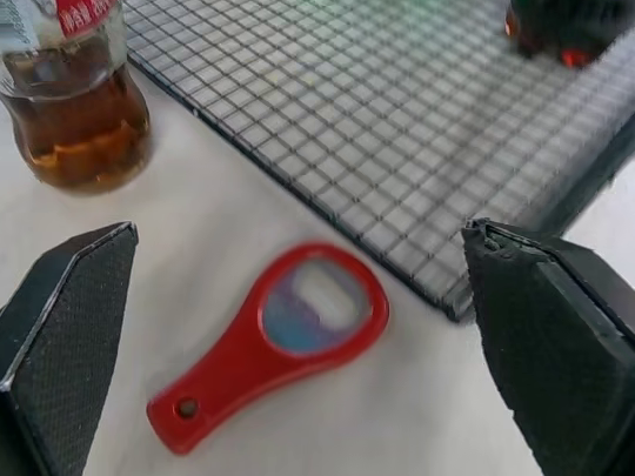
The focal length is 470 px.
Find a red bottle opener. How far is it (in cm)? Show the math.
Position in the image: (291, 332)
Opposite edges: (149, 419), (370, 271)
Apparent size = sqrt((370 - 149)^2 + (419 - 271)^2) = 266 px
Actual size ≈ 9.2 cm
Distance = focal length * actual size / apparent size = 470 * 9.2 / 266 = 16.3 cm
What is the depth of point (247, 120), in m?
0.23
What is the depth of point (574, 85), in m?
0.25
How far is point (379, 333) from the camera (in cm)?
16.1
